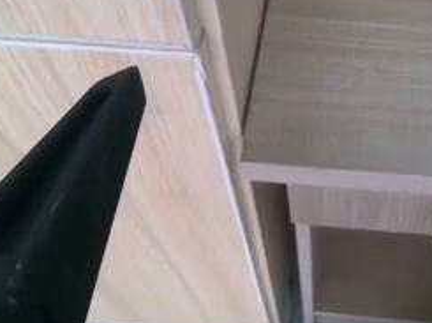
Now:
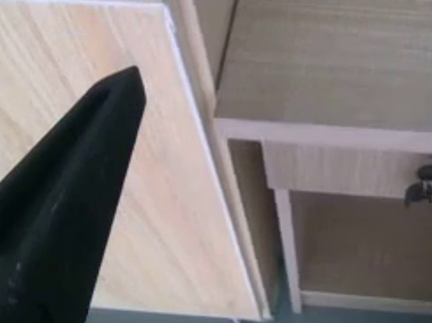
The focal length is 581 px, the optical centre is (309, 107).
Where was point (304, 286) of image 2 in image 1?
[317, 308]
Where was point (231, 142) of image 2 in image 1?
[256, 183]
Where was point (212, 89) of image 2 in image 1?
[238, 131]
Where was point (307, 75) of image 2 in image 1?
[338, 114]
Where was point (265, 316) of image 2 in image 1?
out of view
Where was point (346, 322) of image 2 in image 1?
out of view
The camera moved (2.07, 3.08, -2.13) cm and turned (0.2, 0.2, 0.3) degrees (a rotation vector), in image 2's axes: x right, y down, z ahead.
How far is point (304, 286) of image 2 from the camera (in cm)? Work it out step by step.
Same point in image 1: (317, 308)
Lens distortion: small
With the camera's turn undone = (317, 308) rotated by (-0.2, -0.2, -0.3) degrees = (316, 310)
Parallax in y = 310 - 286 = 24 px
Pixels from centre = 310 - 107 = 203 px
Depth = (focal length × move down - pixels from centre × move ahead) / parallax = (581 × 3.08 - 203 × (-2.13)) / 24 = (1789.48 - (-432.39)) / 24 = 2221.87 / 24 = 92.6 cm
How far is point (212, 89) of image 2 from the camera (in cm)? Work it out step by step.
Same point in image 1: (238, 131)
Lens distortion: small
With the camera's turn undone = (238, 131) rotated by (-0.2, -0.2, -0.3) degrees = (236, 133)
Parallax in y = 133 - 89 = 44 px
Pixels from centre = 133 - 107 = 26 px
Depth = (focal length × move down - pixels from centre × move ahead) / parallax = (581 × 3.08 - 26 × (-2.13)) / 44 = (1789.48 - (-55.38)) / 44 = 1844.86 / 44 = 41.9 cm
